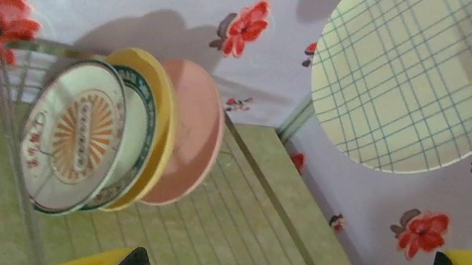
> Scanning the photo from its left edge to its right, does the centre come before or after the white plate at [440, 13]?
before
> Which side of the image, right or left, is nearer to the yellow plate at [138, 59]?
left
